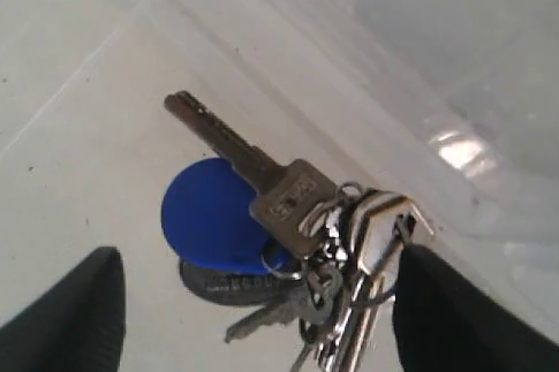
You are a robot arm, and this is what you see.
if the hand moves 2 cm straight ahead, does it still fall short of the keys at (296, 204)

Yes.

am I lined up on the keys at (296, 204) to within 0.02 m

Yes.

